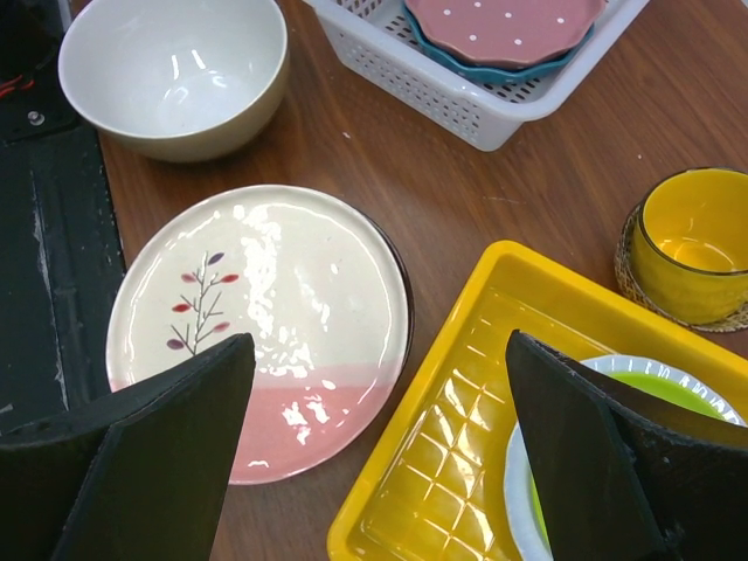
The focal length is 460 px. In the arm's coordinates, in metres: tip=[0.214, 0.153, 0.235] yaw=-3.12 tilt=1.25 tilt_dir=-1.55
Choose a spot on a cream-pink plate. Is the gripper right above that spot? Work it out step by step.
Cream-pink plate: at (503, 34)
Going straight down, the gripper lands at: (380, 402)
Gap right in the image ≈ 0.119 m
Gap up in the image ≈ 0.357 m
Image right, in the arm's axes = (cos(yaw), sin(yaw)) = (cos(-3.12), sin(-3.12)) = (-1.000, -0.022)
Image up, in the arm's axes = (-sin(yaw), cos(yaw)) = (0.022, -1.000)
Move = gap right × image right + gap up × image up = 0.119 × (-1.000, -0.022) + 0.357 × (0.022, -1.000) = (-0.111, -0.360) m
Target = tip + move = (0.214, 0.153) + (-0.111, -0.360) = (0.103, -0.207) m
Length of the move = √((-0.111)² + (-0.360)²) = 0.377 m
Lined up (within 0.02 m)? 0.377 ≥ 0.02, so no
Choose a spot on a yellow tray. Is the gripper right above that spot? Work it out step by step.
Yellow tray: at (424, 501)
Going straight down, the gripper lands at: (380, 402)
Gap right in the image ≈ 0.034 m
Gap up in the image ≈ -0.062 m
Image right, in the arm's axes = (cos(yaw), sin(yaw)) = (cos(-3.12), sin(-3.12)) = (-1.000, -0.022)
Image up, in the arm's axes = (-sin(yaw), cos(yaw)) = (0.022, -1.000)
Move = gap right × image right + gap up × image up = 0.034 × (-1.000, -0.022) + (-0.062) × (0.022, -1.000) = (-0.035, 0.061) m
Target = tip + move = (0.214, 0.153) + (-0.035, 0.061) = (0.179, 0.214) m
Length of the move = √((-0.035)² + 0.061²) = 0.070 m
Lined up (within 0.02 m)? 0.070 ≥ 0.02, so no
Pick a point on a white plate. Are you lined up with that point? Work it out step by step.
White plate: at (278, 263)
Going straight down, the gripper lands at: (380, 402)
Gap right in the image ≈ -0.073 m
Gap up in the image ≈ 0.099 m
Image right, in the arm's axes = (cos(yaw), sin(yaw)) = (cos(-3.12), sin(-3.12)) = (-1.000, -0.022)
Image up, in the arm's axes = (-sin(yaw), cos(yaw)) = (0.022, -1.000)
Move = gap right × image right + gap up × image up = -0.073 × (-1.000, -0.022) + 0.099 × (0.022, -1.000) = (0.075, -0.097) m
Target = tip + move = (0.214, 0.153) + (0.075, -0.097) = (0.289, 0.056) m
Length of the move = √(0.075² + (-0.097)²) = 0.123 m
Lined up (within 0.02 m)? 0.123 ≥ 0.02, so no
